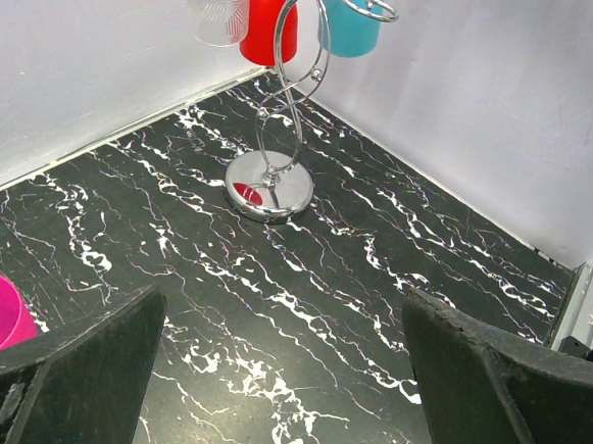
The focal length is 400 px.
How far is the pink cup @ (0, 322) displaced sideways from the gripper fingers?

25.4 centimeters to the left

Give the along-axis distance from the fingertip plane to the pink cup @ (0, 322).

9.2 centimeters

